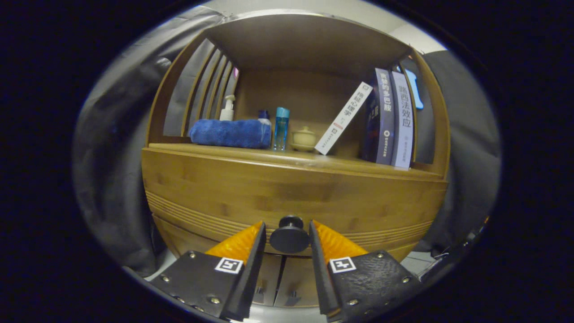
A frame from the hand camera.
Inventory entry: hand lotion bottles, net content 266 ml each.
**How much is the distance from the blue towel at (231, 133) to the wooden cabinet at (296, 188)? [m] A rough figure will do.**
0.18 meters.

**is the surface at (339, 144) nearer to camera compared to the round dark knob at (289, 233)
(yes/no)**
No.

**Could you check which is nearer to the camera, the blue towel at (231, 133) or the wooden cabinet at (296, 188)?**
The wooden cabinet.

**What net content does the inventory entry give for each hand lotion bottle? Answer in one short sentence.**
The entry gives a net content of 266 ml.

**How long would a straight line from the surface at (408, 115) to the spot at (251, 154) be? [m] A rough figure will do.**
0.30 meters.

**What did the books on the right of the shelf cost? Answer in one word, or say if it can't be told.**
Unknown

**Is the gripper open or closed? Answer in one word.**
Open

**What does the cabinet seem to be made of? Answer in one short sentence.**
It seems to be made of wood.

